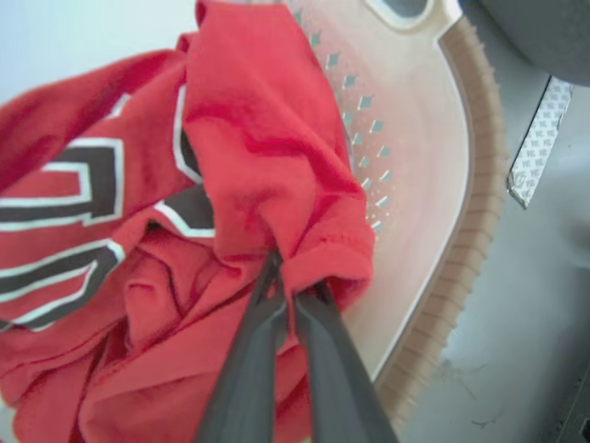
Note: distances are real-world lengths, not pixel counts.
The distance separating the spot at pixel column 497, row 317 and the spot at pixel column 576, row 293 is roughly 12.2 centimeters.
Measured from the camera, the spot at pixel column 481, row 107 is 10.1 centimeters away.
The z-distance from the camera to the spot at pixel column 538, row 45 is 27.2 centimeters.
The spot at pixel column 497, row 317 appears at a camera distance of 29.1 centimeters.
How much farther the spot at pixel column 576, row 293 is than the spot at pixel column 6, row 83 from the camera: 19.6 centimeters.
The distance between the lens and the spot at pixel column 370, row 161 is 14.0 centimeters.
